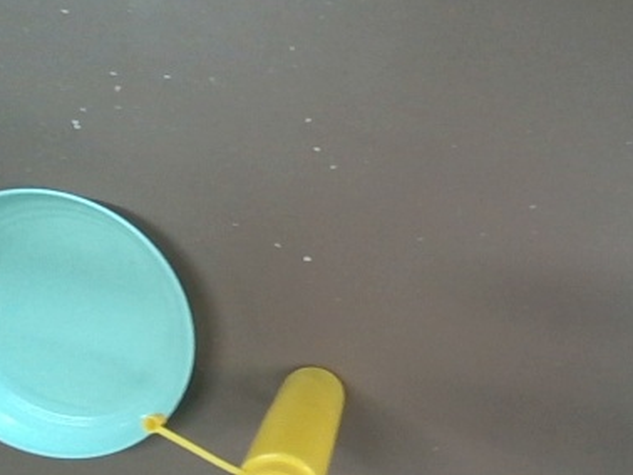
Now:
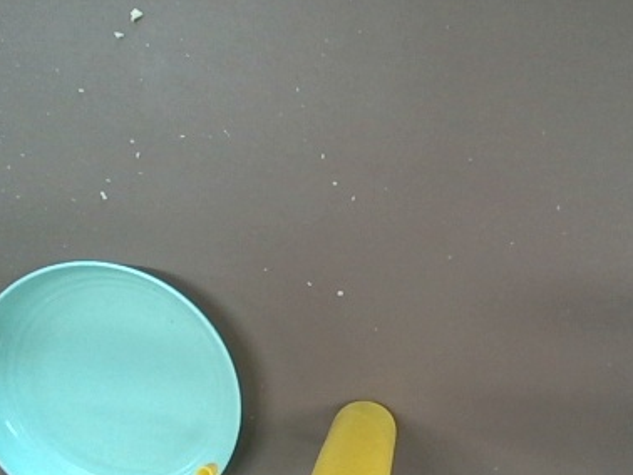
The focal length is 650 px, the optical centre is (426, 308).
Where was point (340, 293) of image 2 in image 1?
[307, 259]
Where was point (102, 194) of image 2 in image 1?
[75, 123]
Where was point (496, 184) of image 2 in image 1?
[476, 174]
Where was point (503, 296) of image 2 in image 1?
[466, 285]
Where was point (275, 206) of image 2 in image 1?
[253, 163]
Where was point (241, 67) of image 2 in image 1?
[237, 16]
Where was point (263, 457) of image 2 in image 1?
[209, 410]
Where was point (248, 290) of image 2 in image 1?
[215, 242]
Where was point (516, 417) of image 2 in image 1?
[462, 402]
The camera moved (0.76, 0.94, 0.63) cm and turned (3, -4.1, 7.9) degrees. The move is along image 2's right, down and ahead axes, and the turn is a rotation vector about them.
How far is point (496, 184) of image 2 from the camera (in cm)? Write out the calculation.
Same point in image 1: (476, 174)
Lens distortion: small
Without the rotation = (476, 174) rotated by (-3, 4.1, -7.9) degrees = (506, 199)
Disparity in y = 199 - 184 = 15 px
Pixels from centre = 199 - 308 = -109 px
Depth = (focal length * move down - pixels from centre * move ahead) / disparity = (650 * 0.94 - (-109) * 0.63) / 15 = (611 - (-68.67)) / 15 = 679.67 / 15 = 45.3 cm
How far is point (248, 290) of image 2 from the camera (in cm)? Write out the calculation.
Same point in image 1: (215, 242)
Lens distortion: small
Without the rotation = (215, 242) rotated by (-3, 4.1, -7.9) degrees = (261, 303)
Disparity in x = 261 - 248 = 13 px
Pixels from centre = 261 - 426 = -165 px
Depth = (focal length * move right - pixels from centre * move ahead) / disparity = (650 * 0.76 - (-165) * 0.63) / 13 = (494 - (-103.95)) / 13 = 597.95 / 13 = 46.0 cm
